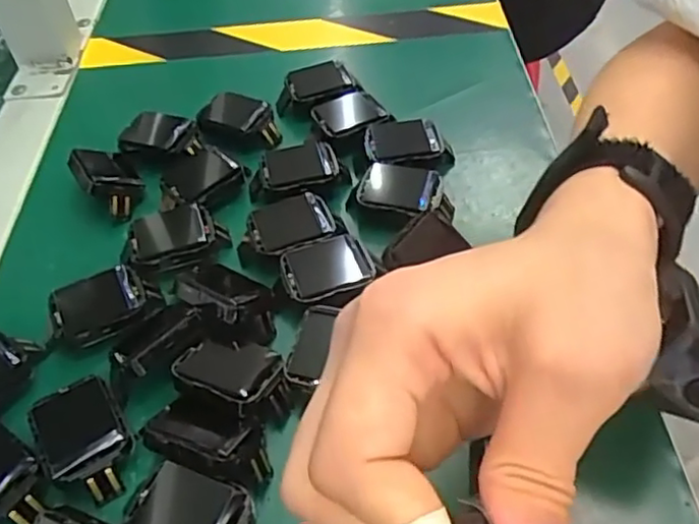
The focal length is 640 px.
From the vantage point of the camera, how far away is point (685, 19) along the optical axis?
27.8cm

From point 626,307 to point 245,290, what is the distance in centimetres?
17.7

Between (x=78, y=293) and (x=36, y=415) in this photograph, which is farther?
(x=78, y=293)

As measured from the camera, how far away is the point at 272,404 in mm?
256

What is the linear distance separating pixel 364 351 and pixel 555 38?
0.931m

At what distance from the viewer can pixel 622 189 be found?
0.202 m

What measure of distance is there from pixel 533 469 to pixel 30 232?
29.2 centimetres

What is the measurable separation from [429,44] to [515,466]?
1.187ft

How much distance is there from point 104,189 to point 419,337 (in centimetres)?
24.2

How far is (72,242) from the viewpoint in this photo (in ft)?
1.104

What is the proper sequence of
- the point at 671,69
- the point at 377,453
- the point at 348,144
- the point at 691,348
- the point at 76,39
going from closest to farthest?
the point at 377,453 < the point at 691,348 < the point at 671,69 < the point at 348,144 < the point at 76,39

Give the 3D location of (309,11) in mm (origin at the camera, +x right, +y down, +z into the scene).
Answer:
(-56, -351, 900)

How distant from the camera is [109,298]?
0.942 ft

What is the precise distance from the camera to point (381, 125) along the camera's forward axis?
0.360 meters

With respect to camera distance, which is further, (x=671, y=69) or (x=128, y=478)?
(x=671, y=69)

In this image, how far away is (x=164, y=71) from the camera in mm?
444

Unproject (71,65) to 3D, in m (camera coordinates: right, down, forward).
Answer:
(-0.191, -0.135, 0.438)

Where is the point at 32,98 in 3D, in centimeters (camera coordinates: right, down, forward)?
(-21.0, -10.8, 41.8)

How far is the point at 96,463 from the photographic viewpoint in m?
0.237

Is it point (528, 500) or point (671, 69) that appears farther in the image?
point (671, 69)

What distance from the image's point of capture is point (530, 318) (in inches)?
5.75

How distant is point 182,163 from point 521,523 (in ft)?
0.909

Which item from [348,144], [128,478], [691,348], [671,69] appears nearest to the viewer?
[691,348]
